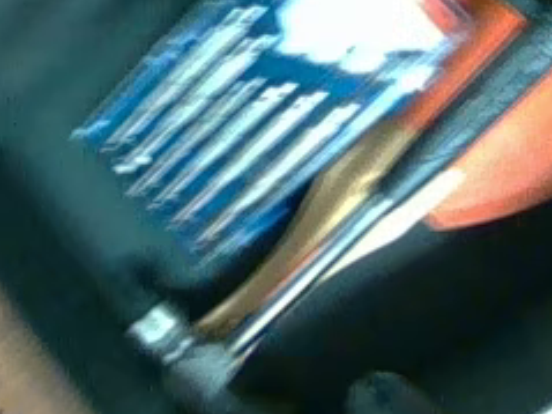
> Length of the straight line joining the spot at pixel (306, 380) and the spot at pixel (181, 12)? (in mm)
It's about 152 millimeters.
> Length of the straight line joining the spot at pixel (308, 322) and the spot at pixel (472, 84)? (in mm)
It's about 109 millimeters.
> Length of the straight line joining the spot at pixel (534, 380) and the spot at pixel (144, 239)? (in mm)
It's about 151 millimeters.
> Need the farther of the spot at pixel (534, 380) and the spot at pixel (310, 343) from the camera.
The spot at pixel (310, 343) is more distant.
